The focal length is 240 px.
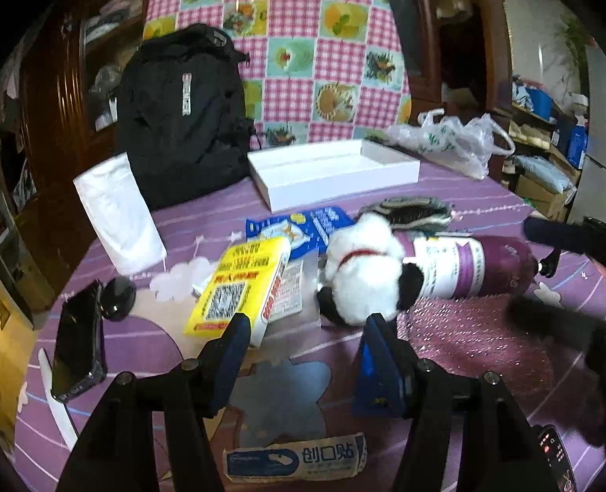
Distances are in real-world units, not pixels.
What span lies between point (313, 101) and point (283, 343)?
1.922 feet

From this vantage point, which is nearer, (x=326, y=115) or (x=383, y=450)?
(x=383, y=450)

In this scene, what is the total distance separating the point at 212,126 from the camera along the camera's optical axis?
14.75 inches

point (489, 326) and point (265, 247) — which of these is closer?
point (489, 326)

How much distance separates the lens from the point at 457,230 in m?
0.255

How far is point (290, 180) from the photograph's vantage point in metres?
0.408

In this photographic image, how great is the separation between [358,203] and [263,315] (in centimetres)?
22.5

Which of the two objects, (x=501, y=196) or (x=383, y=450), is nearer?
(x=383, y=450)

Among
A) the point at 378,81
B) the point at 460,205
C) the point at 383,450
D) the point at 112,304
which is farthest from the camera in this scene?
the point at 378,81

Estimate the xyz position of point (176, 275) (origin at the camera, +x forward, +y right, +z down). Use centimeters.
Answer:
(23.5, -13.9, 3.1)

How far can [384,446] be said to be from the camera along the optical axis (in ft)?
0.308

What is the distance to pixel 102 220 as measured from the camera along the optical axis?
197 mm

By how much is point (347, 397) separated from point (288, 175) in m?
0.383

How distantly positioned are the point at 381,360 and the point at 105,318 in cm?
25.1

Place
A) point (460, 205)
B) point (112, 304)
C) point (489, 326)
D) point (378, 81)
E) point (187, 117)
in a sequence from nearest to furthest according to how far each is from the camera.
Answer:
1. point (489, 326)
2. point (112, 304)
3. point (460, 205)
4. point (187, 117)
5. point (378, 81)

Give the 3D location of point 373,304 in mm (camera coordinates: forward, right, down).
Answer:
(129, 40, 33)

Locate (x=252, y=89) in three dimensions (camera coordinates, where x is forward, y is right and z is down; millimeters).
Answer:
(509, -129, -402)

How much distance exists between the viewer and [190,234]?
303 millimetres

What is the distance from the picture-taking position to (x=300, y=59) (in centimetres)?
46.6

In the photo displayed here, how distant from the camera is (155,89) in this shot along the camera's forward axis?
355 mm

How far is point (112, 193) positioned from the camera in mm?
193

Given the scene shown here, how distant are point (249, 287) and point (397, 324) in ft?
0.341

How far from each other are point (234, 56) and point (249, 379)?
1.901ft
